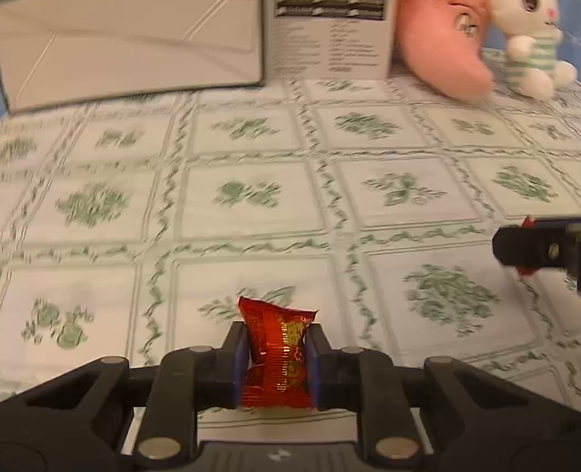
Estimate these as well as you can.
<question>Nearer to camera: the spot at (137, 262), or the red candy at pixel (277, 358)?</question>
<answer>the red candy at pixel (277, 358)</answer>
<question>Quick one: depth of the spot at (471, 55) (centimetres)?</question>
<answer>about 34.7 cm</answer>
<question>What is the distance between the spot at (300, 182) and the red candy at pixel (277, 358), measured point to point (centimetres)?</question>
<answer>about 14.2 cm</answer>
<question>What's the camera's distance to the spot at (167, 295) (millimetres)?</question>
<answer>about 191 mm</answer>
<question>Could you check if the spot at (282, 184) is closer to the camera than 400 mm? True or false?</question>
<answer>true</answer>
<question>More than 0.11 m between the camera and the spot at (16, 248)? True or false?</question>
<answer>true</answer>
